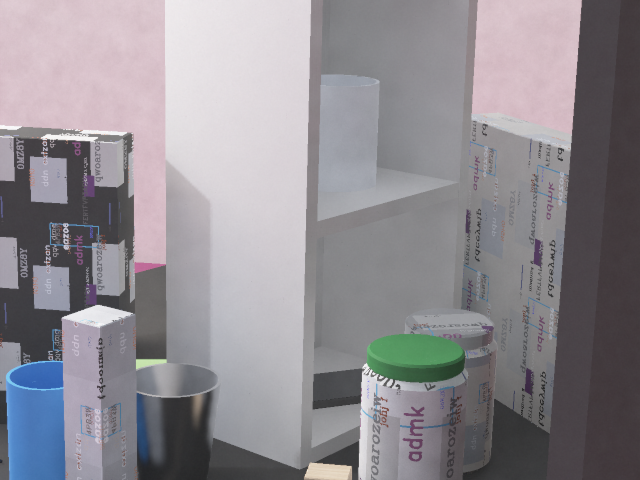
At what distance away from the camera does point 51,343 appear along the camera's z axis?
127.7 centimetres

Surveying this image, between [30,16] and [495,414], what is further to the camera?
[30,16]

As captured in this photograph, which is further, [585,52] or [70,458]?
[70,458]

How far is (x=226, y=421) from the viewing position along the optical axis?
1273mm

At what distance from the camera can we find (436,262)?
1381 millimetres

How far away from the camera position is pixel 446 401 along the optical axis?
107.9 centimetres

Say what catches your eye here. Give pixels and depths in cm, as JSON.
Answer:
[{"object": "mug", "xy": [36, 421], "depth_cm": 111.9}, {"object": "jar", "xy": [413, 409], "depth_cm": 107.4}]

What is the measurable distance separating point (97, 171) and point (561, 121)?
3392mm

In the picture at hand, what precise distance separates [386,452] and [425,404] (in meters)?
0.053

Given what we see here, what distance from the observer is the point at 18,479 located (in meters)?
1.141

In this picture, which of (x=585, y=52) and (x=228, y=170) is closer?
(x=585, y=52)

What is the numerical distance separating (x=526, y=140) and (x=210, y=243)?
1.053 ft

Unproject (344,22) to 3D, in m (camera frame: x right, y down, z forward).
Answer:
(0.025, -0.223, 1.398)

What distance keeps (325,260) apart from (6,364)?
36.7cm

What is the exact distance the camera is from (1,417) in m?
1.305

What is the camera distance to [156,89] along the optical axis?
15.122 ft

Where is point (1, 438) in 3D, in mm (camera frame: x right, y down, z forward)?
(-298, 186, 1274)

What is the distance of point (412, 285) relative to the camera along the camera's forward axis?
4.611ft
